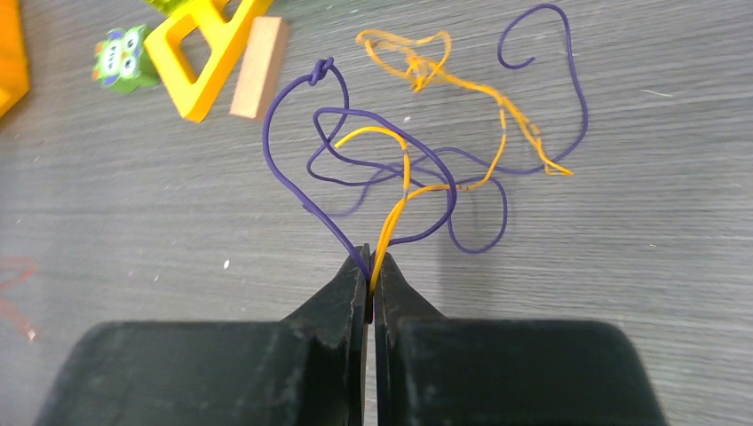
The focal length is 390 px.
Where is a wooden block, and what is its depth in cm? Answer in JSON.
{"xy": [255, 89], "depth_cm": 27.9}
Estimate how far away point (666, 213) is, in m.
0.182
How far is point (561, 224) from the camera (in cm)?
20.0
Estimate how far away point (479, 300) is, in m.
0.214
